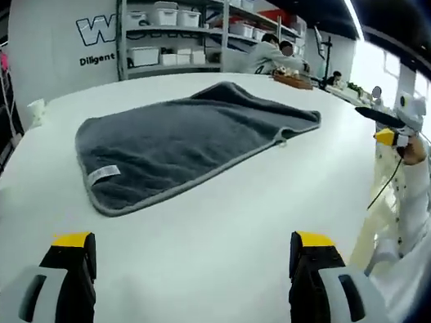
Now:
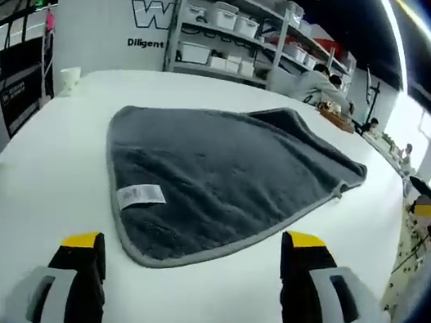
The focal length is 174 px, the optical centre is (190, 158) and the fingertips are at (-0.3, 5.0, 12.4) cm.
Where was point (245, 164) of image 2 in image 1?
[185, 135]
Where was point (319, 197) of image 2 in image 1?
[258, 145]
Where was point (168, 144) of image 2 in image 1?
[121, 137]
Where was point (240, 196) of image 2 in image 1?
[178, 157]
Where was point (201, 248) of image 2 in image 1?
[148, 196]
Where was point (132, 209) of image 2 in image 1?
[98, 183]
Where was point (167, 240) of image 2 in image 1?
[123, 195]
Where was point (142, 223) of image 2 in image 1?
[106, 189]
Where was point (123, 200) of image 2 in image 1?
[92, 179]
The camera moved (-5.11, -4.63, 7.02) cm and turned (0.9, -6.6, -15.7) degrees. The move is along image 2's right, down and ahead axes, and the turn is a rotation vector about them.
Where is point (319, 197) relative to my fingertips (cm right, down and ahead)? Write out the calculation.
Same point in image 1: (258, 145)
Lens distortion: too large to triangulate
Estimated depth ≈ 23.4 cm
Right of the camera ≈ 22.4 cm
Down from the camera ≈ 6.8 cm
Offset = (right, down, depth) - fingertips = (22.4, 6.8, 23.4) - (-0.3, 5.0, 12.4) = (22.7, 1.8, 11.0) cm
Between the fingers? no
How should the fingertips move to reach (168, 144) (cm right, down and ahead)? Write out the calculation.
Same point in image 1: (121, 137)
Lens distortion: too large to triangulate
Estimated depth ≈ 27.2 cm
Right of the camera = (x - centre x) · depth / focal length = (168 - 190) · 27.2 / 174 = -3.4 cm
Down from the camera = (y - centre y) · depth / focal length = (144 - 158) · 27.2 / 174 = -2.2 cm
Offset = (right, down, depth) - fingertips = (-3.4, -2.2, 27.2) - (-0.3, 5.0, 12.4) = (-3.1, -7.2, 14.8) cm
Between the fingers? no
